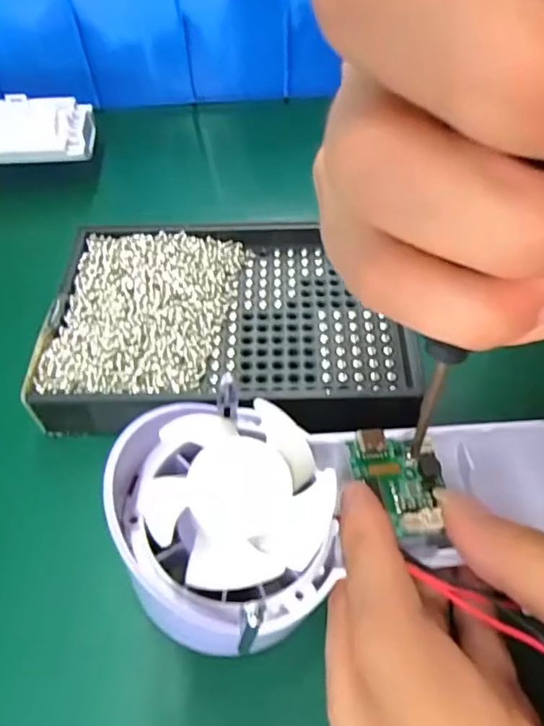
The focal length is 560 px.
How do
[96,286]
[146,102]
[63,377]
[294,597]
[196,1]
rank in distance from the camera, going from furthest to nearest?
[146,102] > [196,1] > [96,286] > [63,377] > [294,597]

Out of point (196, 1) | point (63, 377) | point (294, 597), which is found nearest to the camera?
point (294, 597)

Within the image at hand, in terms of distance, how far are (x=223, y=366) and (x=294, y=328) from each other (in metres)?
0.032

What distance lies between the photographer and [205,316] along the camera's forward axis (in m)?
0.218

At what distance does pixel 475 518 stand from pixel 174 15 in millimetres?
284

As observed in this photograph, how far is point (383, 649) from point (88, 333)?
0.149 meters

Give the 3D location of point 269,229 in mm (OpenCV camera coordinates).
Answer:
(-1, -57, 238)

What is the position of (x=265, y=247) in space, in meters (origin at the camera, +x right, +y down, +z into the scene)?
(-0.003, -0.051, 0.243)

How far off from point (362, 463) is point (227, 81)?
254mm

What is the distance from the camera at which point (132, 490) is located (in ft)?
0.514

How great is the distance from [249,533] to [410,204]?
0.089 metres

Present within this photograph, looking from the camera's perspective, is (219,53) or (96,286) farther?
(219,53)

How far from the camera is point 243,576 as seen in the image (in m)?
0.129

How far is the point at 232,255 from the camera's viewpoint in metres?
0.237

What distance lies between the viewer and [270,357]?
0.689 feet

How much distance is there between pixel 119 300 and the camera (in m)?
0.216

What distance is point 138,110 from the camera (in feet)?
1.085

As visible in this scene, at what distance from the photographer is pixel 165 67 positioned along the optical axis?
12.33 inches

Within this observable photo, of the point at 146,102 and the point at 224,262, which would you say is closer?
the point at 224,262

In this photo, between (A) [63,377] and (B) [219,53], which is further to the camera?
(B) [219,53]

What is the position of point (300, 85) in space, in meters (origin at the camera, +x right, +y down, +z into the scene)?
(0.017, -0.162, 0.325)

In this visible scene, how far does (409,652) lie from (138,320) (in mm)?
147

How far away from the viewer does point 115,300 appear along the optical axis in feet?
0.709
